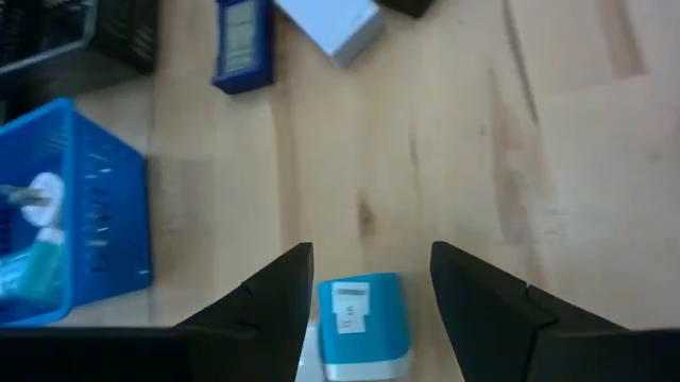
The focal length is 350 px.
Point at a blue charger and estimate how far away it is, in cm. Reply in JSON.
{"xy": [244, 70], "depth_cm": 19.6}
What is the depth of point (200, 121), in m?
0.217
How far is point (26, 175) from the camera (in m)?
0.230
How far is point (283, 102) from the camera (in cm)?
19.7
